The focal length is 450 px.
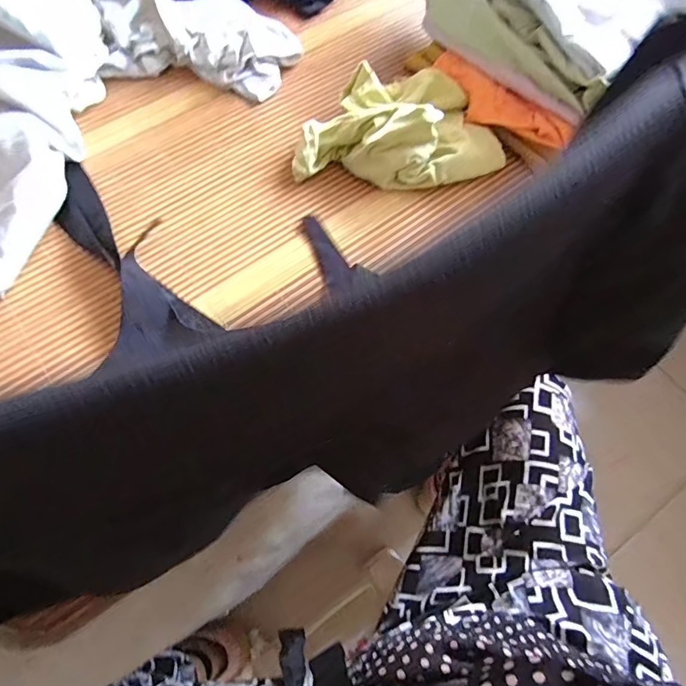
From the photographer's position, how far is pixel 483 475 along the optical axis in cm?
50.4

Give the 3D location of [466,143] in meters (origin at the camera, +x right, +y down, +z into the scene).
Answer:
(0.140, -0.228, 0.541)

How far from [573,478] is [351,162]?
16.65 inches

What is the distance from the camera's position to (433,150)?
0.542 m

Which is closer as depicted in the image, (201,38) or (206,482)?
(206,482)

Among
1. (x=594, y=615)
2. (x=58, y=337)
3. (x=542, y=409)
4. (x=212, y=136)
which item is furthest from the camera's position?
(x=212, y=136)

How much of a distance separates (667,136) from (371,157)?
35.9 cm

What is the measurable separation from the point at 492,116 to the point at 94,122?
1.643 feet

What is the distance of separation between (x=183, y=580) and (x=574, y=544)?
36.5 cm

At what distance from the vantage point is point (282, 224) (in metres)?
0.516

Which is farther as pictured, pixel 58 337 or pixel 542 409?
pixel 542 409

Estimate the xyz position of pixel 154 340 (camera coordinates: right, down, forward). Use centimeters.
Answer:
(-18.3, -0.2, 42.8)

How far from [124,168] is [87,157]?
47mm

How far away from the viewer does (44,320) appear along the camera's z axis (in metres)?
0.448

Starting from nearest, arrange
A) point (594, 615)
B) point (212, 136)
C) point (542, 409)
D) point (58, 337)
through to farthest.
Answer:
point (594, 615) < point (58, 337) < point (542, 409) < point (212, 136)

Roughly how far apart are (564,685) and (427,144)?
50.7 centimetres

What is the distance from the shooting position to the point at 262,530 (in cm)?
39.1

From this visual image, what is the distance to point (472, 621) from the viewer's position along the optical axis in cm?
38.2

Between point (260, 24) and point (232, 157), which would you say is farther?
point (260, 24)

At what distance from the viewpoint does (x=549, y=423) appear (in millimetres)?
493

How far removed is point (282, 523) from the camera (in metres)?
0.398

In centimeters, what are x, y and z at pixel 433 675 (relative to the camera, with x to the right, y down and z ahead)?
(6.6, 24.3, 32.0)

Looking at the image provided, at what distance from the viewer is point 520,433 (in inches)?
19.33
